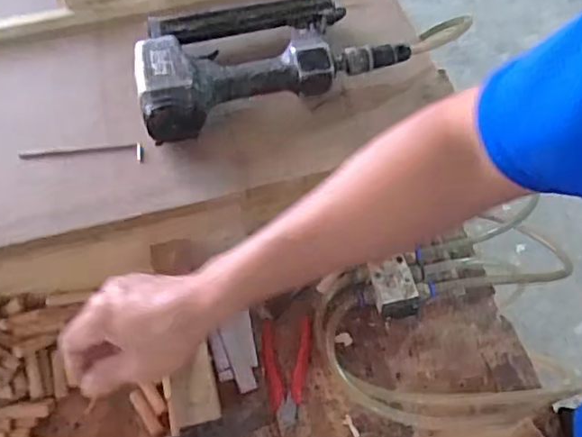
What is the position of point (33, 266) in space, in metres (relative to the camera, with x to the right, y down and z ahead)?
(-0.242, 0.045, 0.602)

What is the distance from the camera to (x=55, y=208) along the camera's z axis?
592 mm

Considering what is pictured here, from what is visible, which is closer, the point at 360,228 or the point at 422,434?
the point at 360,228

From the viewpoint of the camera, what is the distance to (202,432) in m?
0.517

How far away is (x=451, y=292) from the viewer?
0.654 metres

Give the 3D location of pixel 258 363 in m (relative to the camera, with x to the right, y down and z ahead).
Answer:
(-0.032, 0.142, 0.625)

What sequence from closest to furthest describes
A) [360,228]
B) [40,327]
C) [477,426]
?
[360,228] < [477,426] < [40,327]

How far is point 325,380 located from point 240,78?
30.7cm

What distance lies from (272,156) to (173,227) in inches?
4.68

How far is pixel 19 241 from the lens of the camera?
0.579 meters

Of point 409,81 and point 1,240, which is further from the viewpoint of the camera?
point 409,81

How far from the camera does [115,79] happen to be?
685 millimetres

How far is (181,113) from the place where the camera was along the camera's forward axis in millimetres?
587

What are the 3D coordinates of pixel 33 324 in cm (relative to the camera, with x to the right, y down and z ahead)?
(-25.2, 10.4, 63.1)

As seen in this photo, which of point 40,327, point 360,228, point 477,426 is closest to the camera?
point 360,228

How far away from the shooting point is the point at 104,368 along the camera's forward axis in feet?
1.664

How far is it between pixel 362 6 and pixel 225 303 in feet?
1.419

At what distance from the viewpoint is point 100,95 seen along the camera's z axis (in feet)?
2.205

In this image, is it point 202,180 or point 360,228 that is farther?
point 202,180

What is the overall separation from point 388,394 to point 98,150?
0.369 m

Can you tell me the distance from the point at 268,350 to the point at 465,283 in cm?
21.6

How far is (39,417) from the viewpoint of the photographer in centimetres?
59.8

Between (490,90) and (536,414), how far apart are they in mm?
344
